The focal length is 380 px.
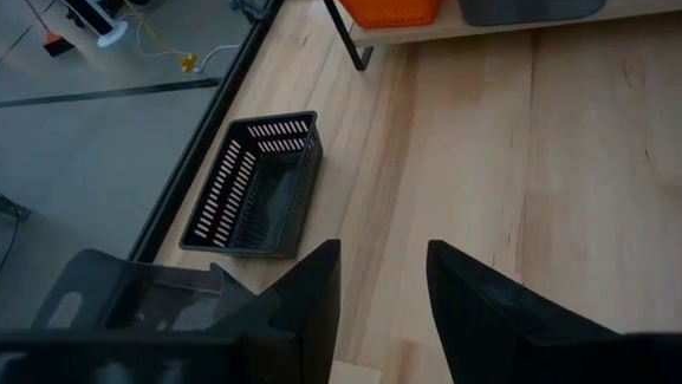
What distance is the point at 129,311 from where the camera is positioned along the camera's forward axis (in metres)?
0.416

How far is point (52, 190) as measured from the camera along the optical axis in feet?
8.150

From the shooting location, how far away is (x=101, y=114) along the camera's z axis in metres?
2.790

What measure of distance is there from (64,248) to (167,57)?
1.504 meters

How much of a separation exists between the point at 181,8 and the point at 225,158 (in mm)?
3375

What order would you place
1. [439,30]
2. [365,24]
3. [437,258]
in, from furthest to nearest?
[365,24], [439,30], [437,258]

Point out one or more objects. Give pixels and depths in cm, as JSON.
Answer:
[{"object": "black slatted basket", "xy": [255, 184], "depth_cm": 45.0}]

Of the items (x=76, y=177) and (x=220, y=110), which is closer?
(x=220, y=110)

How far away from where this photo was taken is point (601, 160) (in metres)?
0.308

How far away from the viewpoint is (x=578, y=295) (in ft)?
0.866

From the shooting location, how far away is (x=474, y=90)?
1.301 ft

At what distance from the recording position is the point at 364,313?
318 millimetres

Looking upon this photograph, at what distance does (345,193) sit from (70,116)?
3.337m

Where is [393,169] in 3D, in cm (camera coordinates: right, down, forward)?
(5.3, -2.2, 38.4)

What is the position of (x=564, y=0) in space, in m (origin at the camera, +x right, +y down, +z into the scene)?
(0.196, -0.168, 0.327)

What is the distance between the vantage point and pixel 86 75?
3.251 metres

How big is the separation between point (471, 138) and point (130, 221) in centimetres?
207.4

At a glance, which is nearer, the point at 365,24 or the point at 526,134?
the point at 526,134
